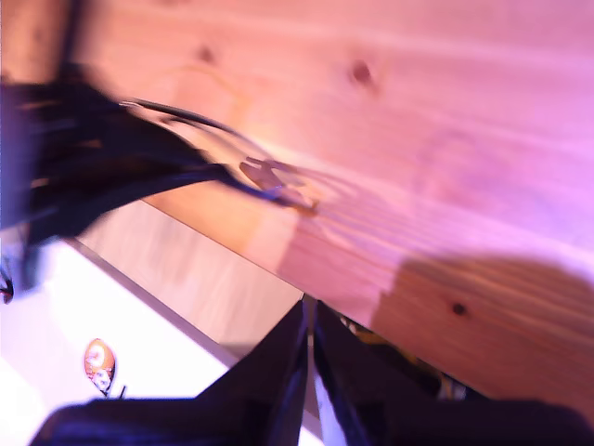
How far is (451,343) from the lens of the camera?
225 mm

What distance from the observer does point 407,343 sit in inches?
9.31

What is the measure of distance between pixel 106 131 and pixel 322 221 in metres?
0.139

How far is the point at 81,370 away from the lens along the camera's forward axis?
0.357 meters

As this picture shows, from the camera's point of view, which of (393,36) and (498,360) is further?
(393,36)

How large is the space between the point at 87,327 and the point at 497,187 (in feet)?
1.111

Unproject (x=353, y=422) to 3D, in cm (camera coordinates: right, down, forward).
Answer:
(0.9, 3.5, 7.4)

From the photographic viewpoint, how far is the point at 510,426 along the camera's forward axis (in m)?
0.053

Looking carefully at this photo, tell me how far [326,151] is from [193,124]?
138 millimetres

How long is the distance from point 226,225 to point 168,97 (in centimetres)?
14.8

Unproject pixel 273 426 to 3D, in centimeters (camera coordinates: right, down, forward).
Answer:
(-0.5, 3.5, 7.5)

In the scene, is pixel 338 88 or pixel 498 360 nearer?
pixel 498 360

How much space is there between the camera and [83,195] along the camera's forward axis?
20.6 centimetres

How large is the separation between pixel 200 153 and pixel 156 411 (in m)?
0.219

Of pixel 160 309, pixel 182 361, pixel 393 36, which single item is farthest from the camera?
pixel 160 309

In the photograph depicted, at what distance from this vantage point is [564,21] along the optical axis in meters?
0.224

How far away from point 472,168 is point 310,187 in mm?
104

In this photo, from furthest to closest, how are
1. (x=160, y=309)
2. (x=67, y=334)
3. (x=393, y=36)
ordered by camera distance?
(x=67, y=334) > (x=160, y=309) > (x=393, y=36)

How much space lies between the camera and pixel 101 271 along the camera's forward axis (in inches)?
14.68

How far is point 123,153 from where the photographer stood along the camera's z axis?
211mm

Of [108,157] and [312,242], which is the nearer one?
[108,157]

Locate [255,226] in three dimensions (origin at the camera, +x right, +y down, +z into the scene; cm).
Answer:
(-3.5, 0.1, 30.7)

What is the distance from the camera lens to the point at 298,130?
0.302 meters
